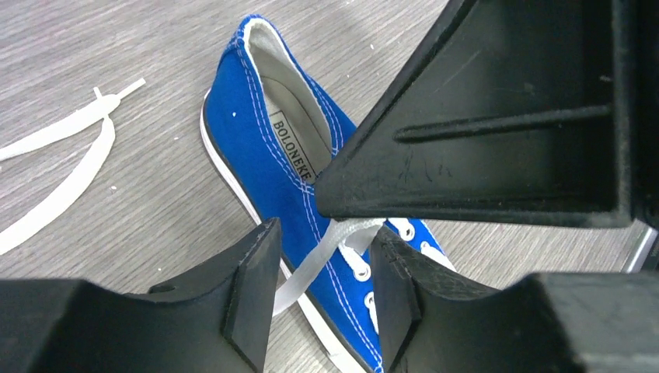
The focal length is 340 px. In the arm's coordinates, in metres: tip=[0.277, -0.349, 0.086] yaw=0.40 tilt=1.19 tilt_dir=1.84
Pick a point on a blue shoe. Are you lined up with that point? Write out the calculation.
Blue shoe: at (257, 147)
Where the gripper would land if lowered straight down: (322, 228)
Offset right in the image ≈ -0.029 m
Offset up in the image ≈ 0.041 m
Image right, in the arm's axes = (cos(yaw), sin(yaw)) = (cos(0.40), sin(0.40)) = (0.921, 0.389)
Image up, in the arm's axes = (-sin(yaw), cos(yaw)) = (-0.389, 0.921)
Move = offset right · image right + offset up · image up = -0.029 · (0.921, 0.389) + 0.041 · (-0.389, 0.921) = (-0.043, 0.026) m
New position = tip + move = (0.277, -0.349) + (-0.043, 0.026) = (0.234, -0.323) m
Distance to move = √((-0.043)² + 0.026²) = 0.050 m
Lined up (within 0.02 m)? 0.050 ≥ 0.02, so no
